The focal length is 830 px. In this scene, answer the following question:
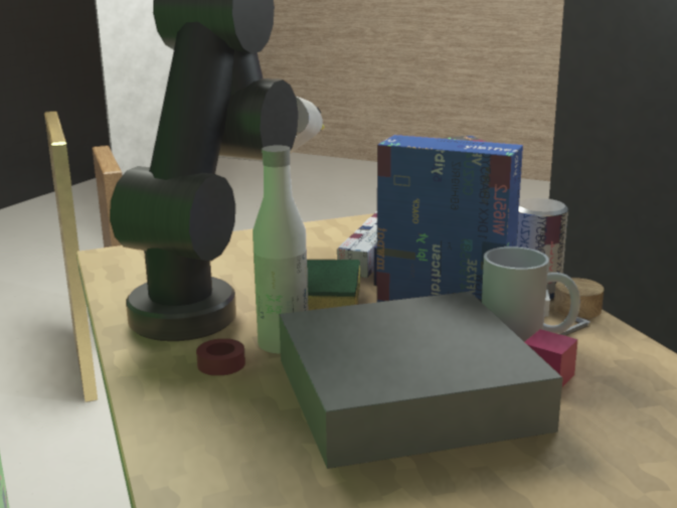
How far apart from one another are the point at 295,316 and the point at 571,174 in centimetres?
78.6

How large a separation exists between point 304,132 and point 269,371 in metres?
0.393

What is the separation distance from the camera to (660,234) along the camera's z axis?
1.303m

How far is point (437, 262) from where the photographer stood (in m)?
1.006

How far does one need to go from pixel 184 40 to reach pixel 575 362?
57.4 centimetres

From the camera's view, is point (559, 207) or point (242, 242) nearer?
point (559, 207)

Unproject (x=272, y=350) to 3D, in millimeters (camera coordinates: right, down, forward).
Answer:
(-76, 110, 944)

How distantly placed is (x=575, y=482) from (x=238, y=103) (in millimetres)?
568

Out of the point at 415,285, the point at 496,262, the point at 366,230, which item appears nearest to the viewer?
the point at 496,262

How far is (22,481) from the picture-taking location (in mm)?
1978

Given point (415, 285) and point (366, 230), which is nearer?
point (415, 285)

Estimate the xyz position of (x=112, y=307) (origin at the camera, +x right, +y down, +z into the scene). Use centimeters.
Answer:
(-29.4, 6.9, 107.0)

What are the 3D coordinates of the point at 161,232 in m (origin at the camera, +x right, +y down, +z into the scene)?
(-0.202, -0.024, 0.939)

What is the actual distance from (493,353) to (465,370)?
4.7cm

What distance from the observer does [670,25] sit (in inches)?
48.13

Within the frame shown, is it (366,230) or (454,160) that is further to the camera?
(366,230)

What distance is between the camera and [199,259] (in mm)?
952

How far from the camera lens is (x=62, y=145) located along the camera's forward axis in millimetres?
2073

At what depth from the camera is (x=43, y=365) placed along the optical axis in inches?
99.70

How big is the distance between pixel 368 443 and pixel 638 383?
318 mm

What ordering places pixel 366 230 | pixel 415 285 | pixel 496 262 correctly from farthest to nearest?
1. pixel 366 230
2. pixel 415 285
3. pixel 496 262

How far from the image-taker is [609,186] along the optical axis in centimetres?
140.3

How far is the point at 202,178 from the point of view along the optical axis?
94.0cm
